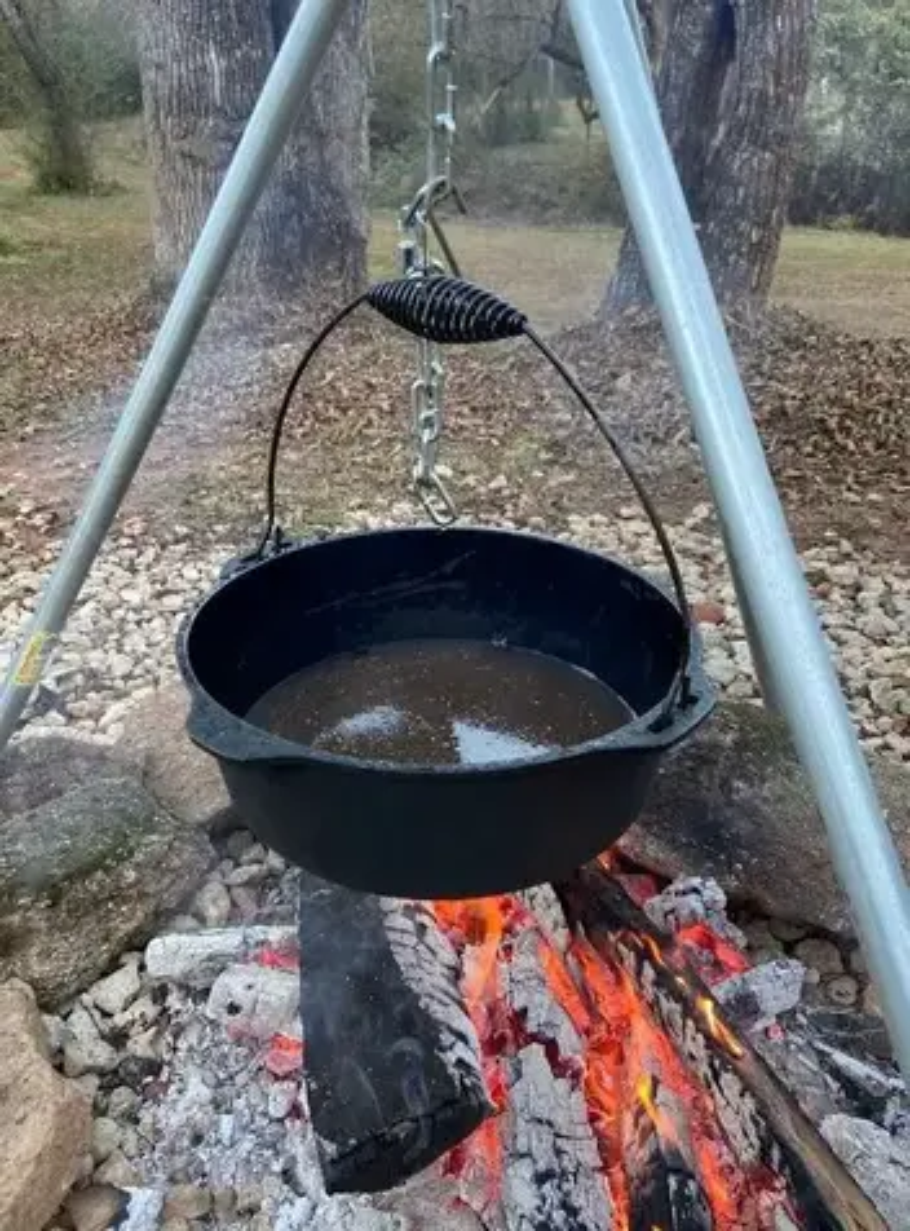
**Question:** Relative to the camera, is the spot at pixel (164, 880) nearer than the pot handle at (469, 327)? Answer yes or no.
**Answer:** no

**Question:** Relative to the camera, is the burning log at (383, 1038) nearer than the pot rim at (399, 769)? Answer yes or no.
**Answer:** no

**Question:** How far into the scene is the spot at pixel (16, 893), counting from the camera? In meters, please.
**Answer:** 1.40 m

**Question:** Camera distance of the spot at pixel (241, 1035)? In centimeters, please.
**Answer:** 133 cm

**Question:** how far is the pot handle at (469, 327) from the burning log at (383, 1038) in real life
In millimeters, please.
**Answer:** 473 mm

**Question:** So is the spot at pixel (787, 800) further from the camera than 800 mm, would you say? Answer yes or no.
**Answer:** yes

